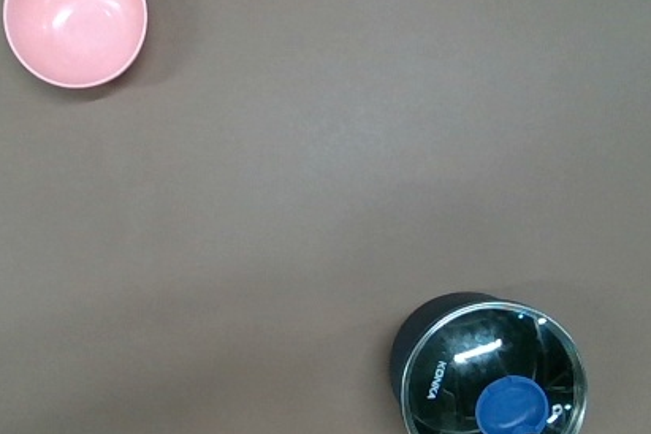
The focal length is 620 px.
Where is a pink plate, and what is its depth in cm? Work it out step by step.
Pixel: (73, 13)
Edges: (3, 15), (146, 15)
Apparent size = 146 - 3 = 143 px
Actual size ≈ 13.6 cm
Distance = focal length · actual size / apparent size = 620 · 13.6 / 143 = 59.0 cm
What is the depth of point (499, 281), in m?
0.641
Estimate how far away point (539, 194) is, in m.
0.635
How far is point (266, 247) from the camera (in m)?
0.639
